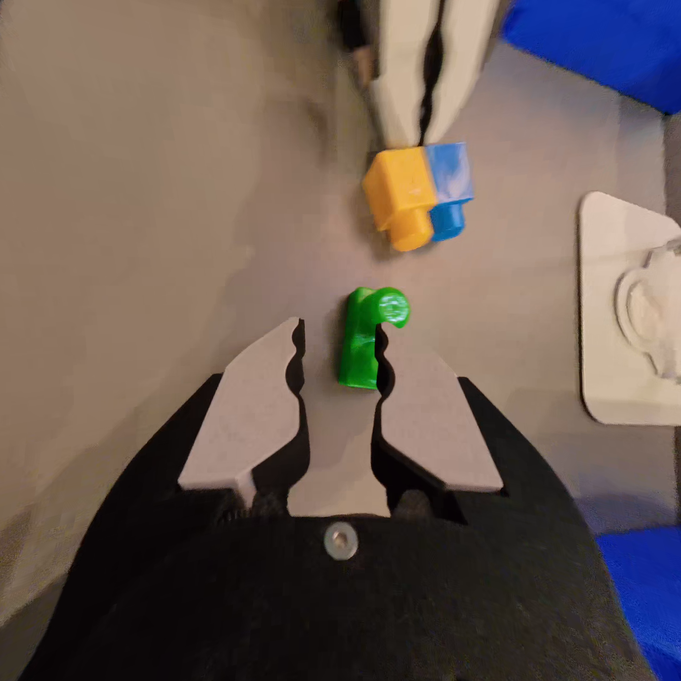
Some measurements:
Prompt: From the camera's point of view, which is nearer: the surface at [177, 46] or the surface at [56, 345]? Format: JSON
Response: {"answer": "surface at [56, 345]"}

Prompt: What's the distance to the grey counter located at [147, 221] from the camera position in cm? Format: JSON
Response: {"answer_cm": 16}

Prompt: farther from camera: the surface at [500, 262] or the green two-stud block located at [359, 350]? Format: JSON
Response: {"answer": "surface at [500, 262]"}

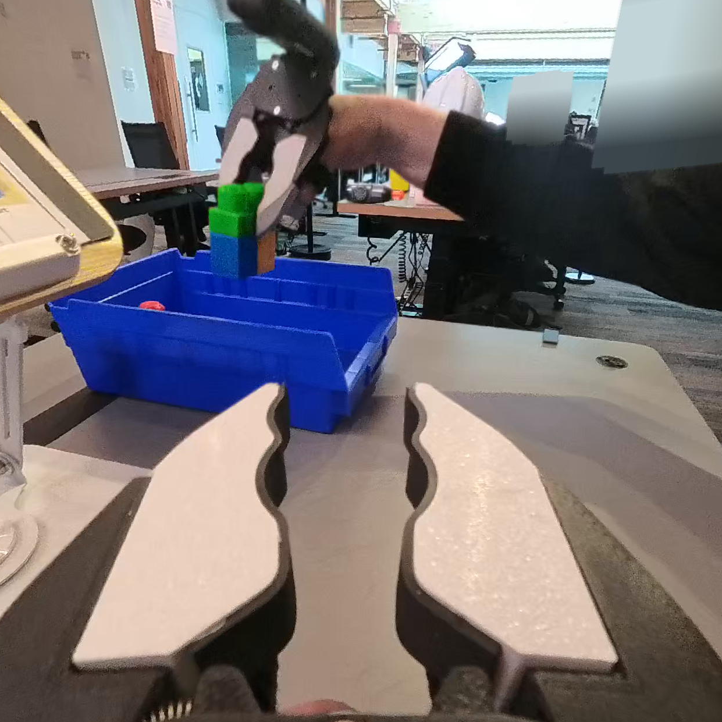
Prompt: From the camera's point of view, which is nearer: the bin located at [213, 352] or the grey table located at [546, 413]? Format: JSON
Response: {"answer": "bin"}

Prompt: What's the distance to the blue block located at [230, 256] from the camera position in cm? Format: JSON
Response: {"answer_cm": 44}

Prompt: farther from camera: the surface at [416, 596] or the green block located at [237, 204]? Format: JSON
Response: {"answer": "green block located at [237, 204]"}

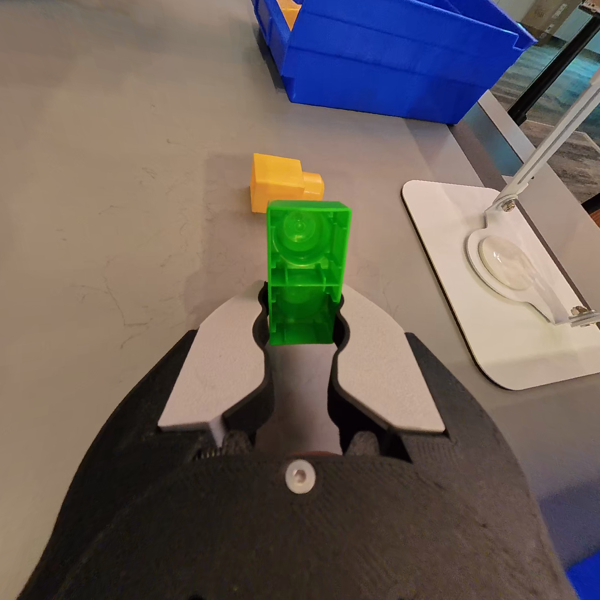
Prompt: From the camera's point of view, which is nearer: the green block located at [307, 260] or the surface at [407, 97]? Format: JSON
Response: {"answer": "green block located at [307, 260]"}

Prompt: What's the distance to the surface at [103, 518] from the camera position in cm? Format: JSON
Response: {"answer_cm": 5}

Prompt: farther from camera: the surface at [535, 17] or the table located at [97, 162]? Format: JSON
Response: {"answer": "surface at [535, 17]"}

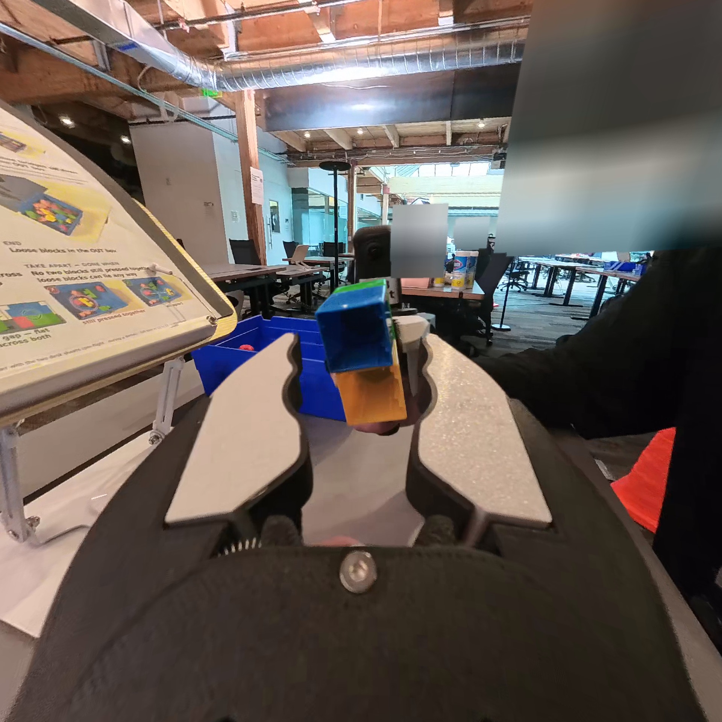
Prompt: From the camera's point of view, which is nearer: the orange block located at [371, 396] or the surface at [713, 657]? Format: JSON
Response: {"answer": "orange block located at [371, 396]"}

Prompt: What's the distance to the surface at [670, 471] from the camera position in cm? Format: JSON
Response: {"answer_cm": 29}

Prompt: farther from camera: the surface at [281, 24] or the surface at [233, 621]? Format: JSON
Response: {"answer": "surface at [281, 24]"}

